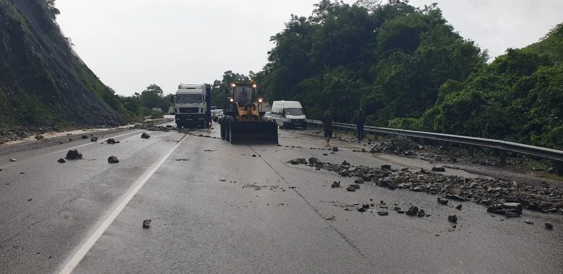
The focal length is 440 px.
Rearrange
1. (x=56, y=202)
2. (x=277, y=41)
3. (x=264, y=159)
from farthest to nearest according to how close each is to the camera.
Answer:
(x=277, y=41)
(x=264, y=159)
(x=56, y=202)

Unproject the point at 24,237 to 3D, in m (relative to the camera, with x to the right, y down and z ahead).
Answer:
(-3.41, 1.33, 5.76)

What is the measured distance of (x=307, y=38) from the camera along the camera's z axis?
52.0m

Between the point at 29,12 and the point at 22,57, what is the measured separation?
11.2m

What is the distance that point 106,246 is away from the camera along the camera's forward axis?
5.41 m

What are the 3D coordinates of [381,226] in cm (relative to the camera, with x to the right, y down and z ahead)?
(152, 136, 666)

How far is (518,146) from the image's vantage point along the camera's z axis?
45.2ft

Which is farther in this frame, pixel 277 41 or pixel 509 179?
pixel 277 41

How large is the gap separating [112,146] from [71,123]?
19517 millimetres

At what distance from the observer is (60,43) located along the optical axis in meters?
48.8

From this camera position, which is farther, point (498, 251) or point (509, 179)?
point (509, 179)

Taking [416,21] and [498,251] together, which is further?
[416,21]

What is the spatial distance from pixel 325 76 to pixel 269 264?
38282mm

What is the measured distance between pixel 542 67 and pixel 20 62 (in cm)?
3676

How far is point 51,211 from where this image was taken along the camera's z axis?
7.22 meters

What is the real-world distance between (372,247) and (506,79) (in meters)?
19.5

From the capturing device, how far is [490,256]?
17.4ft

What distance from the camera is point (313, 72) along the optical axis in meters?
50.6

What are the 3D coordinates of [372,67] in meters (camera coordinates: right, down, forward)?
(8.29, -6.25, 39.57)

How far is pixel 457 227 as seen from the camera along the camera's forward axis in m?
6.65

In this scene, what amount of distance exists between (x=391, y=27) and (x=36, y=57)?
3103 cm

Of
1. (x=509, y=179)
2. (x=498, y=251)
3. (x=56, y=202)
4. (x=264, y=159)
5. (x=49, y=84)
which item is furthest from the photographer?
(x=49, y=84)

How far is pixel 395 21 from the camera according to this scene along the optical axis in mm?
38868
